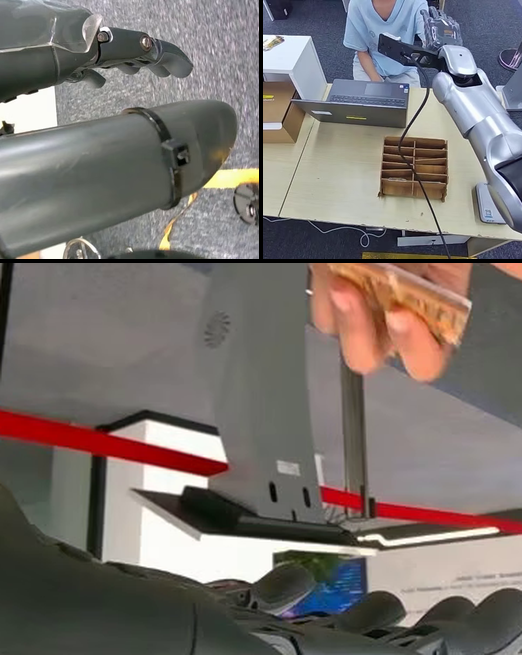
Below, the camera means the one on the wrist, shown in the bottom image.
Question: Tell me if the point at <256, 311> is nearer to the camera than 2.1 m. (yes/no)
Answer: Yes.

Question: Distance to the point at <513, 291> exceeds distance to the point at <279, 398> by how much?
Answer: Compared with the point at <279, 398>, the point at <513, 291> is farther from the lens by 0.83 m.

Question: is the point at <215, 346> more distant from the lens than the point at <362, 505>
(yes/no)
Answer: No.

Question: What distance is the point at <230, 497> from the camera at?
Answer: The photo places the point at <230, 497> at a depth of 1.36 m.

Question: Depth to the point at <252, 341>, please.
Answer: Relative to the camera, the point at <252, 341> sits at a depth of 1.44 m.

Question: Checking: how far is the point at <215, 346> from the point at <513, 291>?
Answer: The direct distance between the point at <215, 346> and the point at <513, 291> works out to 1.39 m.

